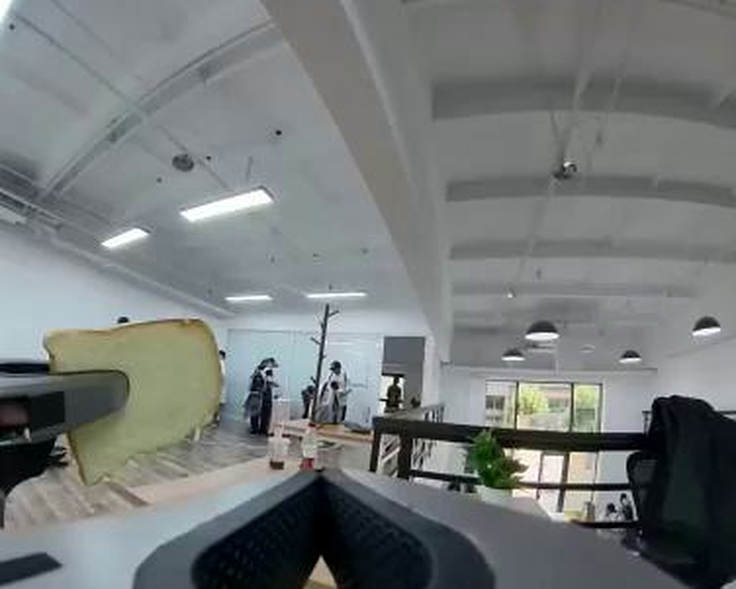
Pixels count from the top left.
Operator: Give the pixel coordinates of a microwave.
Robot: There isn't a microwave in this view.
Operator: Give a pixel on the bread, and its distance along the optical axis in m.
Robot: (139, 394), 0.15 m
Operator: camera to pixel (388, 135) distance pls
Measure in m.
Robot: That's 1.22 m.
Operator: As seen in the photo, which lies farther from the camera: pixel (441, 137) or pixel (255, 233)?
Robot: Pixel (255, 233) sits farther back.
